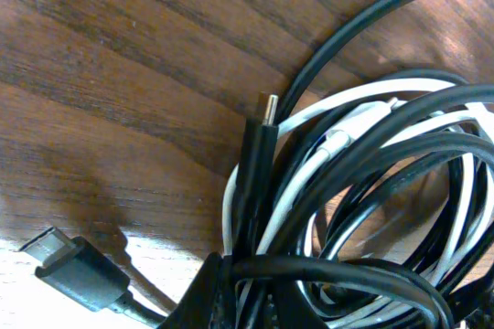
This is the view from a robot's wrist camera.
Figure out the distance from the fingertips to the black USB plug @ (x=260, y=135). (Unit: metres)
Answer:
0.046 metres
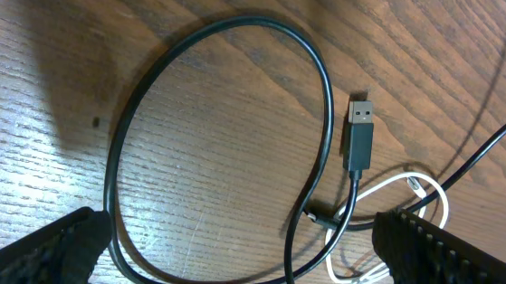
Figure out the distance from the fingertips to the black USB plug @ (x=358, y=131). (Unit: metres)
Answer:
0.099 metres
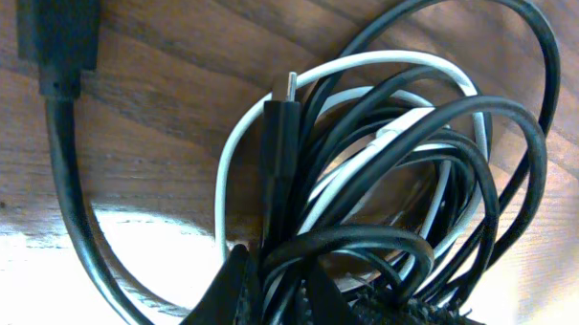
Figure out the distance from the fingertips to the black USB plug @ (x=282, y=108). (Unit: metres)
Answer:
0.049 metres
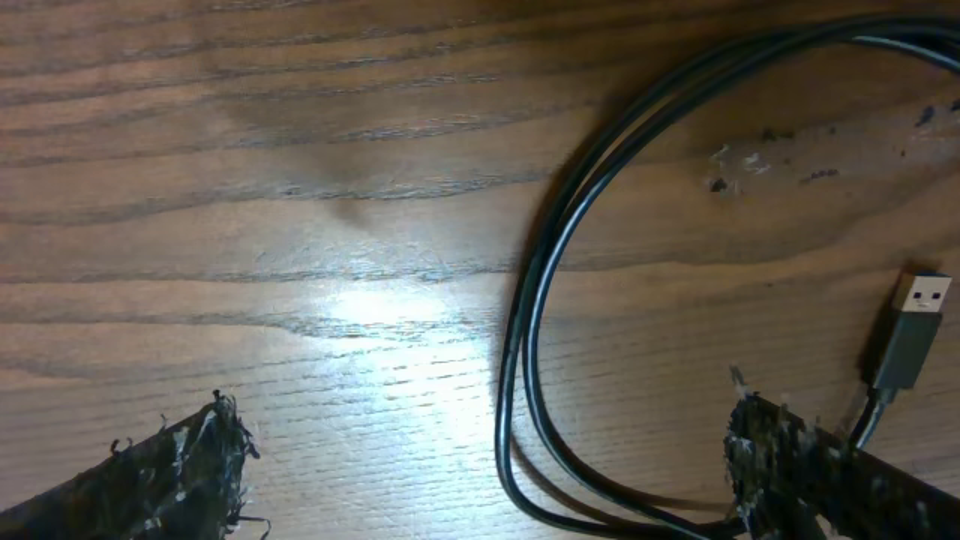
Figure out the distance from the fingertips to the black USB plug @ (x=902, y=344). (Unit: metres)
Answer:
0.148 metres
